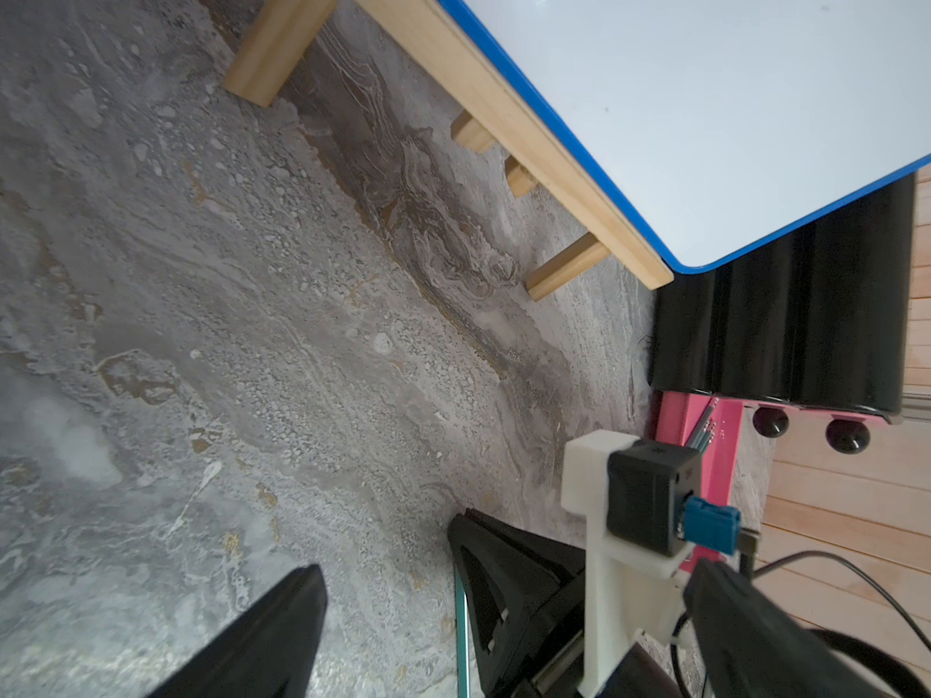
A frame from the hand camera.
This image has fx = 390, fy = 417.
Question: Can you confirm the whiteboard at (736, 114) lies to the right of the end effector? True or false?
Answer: true

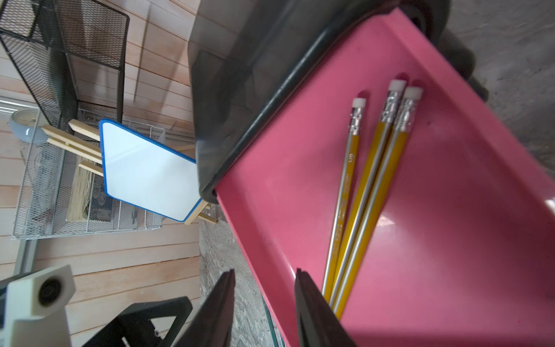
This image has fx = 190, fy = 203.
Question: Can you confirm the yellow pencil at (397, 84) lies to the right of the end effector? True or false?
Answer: true

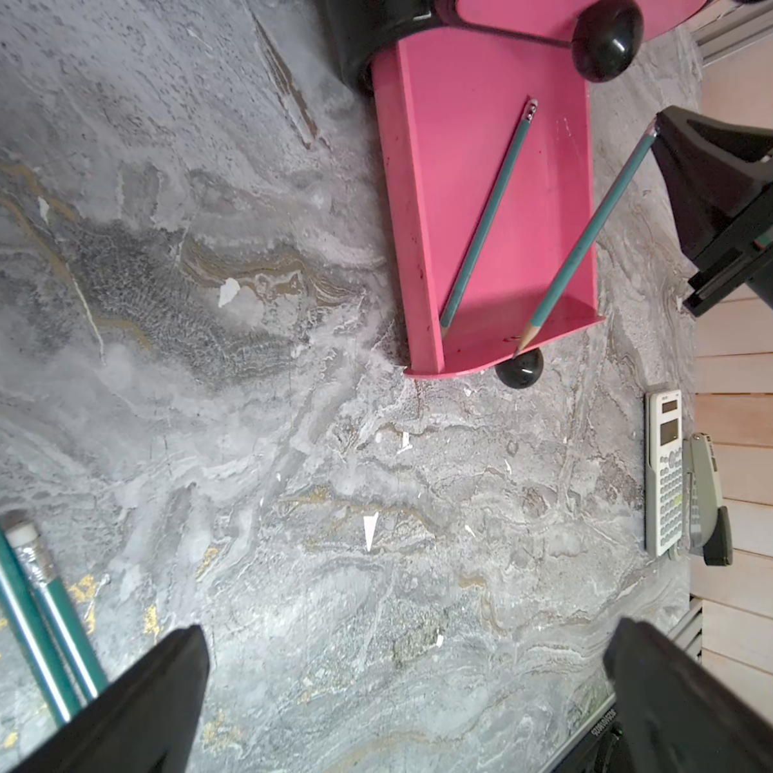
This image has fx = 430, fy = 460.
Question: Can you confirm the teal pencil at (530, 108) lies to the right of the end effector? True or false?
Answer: true

